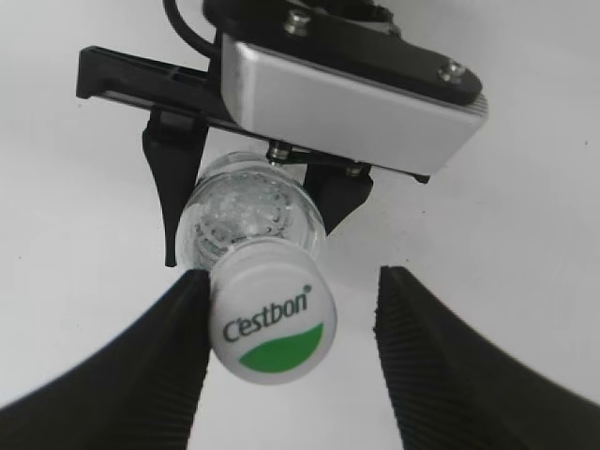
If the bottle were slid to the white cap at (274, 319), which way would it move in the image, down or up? Down.
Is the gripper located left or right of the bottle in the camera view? Right.
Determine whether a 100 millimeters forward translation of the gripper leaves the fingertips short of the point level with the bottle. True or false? False.
